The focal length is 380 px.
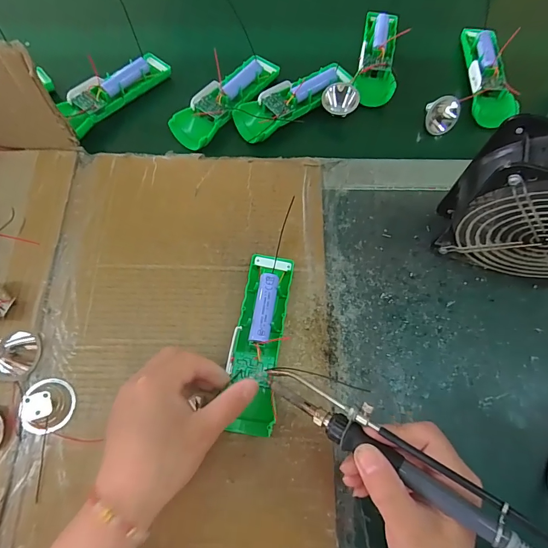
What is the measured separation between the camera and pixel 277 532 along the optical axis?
303 millimetres

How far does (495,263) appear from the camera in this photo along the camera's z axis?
0.373 m

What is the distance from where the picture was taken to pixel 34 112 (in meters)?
0.366

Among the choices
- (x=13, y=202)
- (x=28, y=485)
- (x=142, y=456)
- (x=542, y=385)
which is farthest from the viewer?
(x=13, y=202)

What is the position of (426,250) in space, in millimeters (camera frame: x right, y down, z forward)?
(158, -25, 394)

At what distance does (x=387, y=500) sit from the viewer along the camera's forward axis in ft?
0.753

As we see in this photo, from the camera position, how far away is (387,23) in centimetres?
46.1

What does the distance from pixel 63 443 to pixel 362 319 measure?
28.5 centimetres

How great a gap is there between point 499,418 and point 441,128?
309mm

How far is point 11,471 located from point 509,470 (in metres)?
0.416

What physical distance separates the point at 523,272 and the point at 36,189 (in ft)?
1.634

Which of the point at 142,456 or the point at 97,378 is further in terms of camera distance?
the point at 97,378

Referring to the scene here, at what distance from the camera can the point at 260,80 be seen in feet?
1.432

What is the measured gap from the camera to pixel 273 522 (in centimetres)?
30.6

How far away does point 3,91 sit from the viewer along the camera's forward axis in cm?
34.7

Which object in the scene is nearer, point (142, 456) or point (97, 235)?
point (142, 456)

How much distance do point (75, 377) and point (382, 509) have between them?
27.2cm

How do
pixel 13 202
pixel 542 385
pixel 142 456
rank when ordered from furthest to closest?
pixel 13 202
pixel 542 385
pixel 142 456

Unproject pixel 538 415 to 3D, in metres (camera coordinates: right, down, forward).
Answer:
(0.236, 0.126, 0.339)

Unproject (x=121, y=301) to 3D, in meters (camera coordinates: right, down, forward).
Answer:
(-0.149, 0.027, 0.370)

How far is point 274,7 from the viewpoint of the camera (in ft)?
1.873

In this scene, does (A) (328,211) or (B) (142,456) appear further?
(A) (328,211)

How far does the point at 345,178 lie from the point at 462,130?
5.75 inches
